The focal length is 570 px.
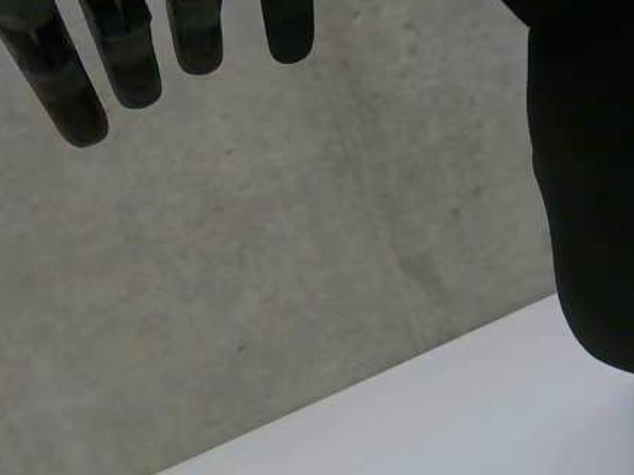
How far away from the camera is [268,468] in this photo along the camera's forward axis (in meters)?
0.58

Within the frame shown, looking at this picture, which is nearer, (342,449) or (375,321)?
(342,449)

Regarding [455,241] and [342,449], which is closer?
[342,449]

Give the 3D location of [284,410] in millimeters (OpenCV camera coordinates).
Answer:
(-40, 212, 685)

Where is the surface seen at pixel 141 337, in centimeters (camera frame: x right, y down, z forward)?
(-20.0, 11.5, 64.2)

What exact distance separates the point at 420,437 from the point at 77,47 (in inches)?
20.92

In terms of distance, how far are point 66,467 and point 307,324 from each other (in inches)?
12.75

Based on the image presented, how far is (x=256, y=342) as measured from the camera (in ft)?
2.21

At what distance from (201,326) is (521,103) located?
0.48 m

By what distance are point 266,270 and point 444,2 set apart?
382mm

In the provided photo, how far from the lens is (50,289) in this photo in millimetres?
617

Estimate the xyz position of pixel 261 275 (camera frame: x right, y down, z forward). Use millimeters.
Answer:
(-66, 45, 668)

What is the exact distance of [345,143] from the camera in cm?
67.9

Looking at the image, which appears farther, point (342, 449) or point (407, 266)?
point (407, 266)

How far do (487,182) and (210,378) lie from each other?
0.42 metres

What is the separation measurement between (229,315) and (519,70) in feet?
1.53

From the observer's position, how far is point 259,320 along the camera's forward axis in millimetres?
671

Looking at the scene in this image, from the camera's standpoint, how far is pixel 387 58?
0.68m

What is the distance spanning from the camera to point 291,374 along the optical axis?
685 millimetres

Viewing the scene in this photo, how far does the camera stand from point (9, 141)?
59.7 centimetres

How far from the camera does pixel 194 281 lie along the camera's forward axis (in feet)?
2.14
